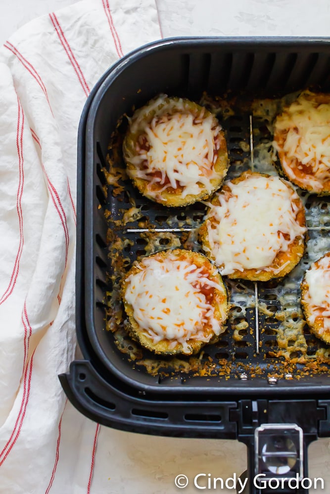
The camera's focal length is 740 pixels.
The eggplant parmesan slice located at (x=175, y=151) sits 508 mm from the camera.
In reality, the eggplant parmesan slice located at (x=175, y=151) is 76 mm wide.
